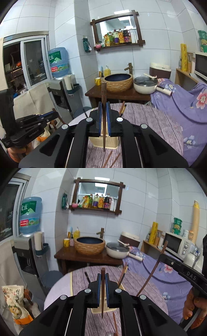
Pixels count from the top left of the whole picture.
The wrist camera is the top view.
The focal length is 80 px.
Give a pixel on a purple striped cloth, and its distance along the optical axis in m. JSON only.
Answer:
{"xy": [149, 122], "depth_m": 0.409}

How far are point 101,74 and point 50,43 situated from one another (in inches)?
39.23

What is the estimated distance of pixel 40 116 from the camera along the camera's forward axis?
0.134 meters

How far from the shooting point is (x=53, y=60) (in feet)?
2.656

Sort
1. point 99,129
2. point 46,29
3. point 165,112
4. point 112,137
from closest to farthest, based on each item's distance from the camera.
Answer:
point 99,129 → point 112,137 → point 165,112 → point 46,29

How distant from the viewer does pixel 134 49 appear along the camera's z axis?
3.242ft

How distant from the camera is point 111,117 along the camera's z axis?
8.2cm

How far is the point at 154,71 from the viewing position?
780 mm

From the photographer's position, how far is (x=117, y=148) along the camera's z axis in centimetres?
29.9

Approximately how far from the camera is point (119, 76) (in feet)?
3.631

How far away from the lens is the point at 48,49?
0.942 metres

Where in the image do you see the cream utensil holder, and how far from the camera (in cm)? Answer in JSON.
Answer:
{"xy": [107, 142], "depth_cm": 28.2}

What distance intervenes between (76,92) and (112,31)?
1030 mm

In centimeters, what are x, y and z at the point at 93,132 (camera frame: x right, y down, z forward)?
(-0.9, 4.5, 6.3)

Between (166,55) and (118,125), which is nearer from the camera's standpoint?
(118,125)

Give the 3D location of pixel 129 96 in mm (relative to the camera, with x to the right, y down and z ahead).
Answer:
(267, 132, 782)

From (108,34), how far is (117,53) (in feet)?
1.037

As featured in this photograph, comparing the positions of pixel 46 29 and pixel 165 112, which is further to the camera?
pixel 46 29

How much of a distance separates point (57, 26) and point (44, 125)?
1.415 m
